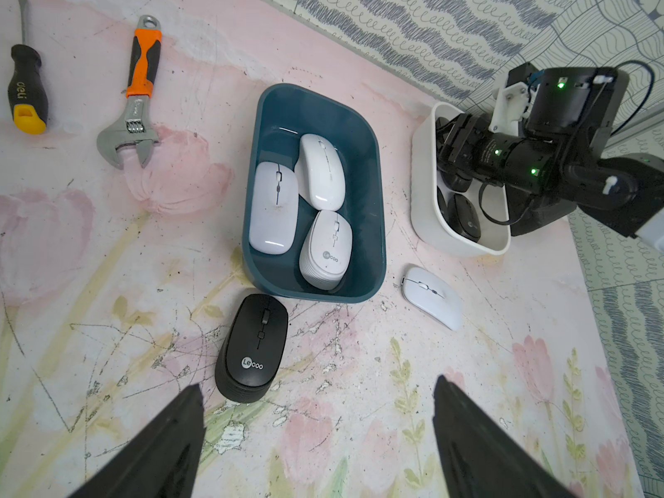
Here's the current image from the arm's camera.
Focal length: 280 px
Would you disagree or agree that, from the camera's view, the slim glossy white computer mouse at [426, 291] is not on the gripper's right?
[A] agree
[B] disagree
B
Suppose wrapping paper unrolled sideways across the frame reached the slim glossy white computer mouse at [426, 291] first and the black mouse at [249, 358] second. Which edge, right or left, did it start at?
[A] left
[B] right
B
